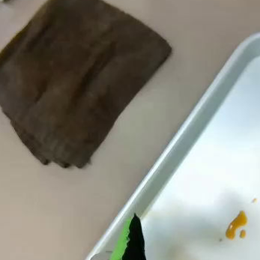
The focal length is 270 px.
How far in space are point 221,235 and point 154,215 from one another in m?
0.064

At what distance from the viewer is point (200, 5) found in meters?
0.272

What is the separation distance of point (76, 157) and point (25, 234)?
98 mm

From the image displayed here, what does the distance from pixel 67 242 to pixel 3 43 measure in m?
0.236

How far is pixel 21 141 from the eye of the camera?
10.57 inches

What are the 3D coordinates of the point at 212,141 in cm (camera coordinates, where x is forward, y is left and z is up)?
(24.2, -7.5, -1.1)

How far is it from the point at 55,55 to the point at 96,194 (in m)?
0.146

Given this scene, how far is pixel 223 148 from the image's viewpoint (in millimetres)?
240

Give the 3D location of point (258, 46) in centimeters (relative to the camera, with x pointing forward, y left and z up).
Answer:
(23.9, -12.4, 8.4)

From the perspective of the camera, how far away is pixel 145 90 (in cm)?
26.1

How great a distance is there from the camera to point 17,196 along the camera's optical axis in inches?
10.18

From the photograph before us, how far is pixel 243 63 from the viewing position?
0.244 meters

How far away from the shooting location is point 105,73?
0.260 meters

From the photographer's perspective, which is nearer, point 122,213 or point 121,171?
point 122,213

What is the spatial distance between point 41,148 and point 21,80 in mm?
75

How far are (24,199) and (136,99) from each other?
0.489 feet

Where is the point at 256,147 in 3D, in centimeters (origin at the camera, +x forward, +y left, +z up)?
(23.6, -11.7, -1.6)

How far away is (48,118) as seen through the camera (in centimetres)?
25.5

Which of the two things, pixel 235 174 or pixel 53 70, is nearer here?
pixel 235 174

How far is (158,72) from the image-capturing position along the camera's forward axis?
10.34 inches
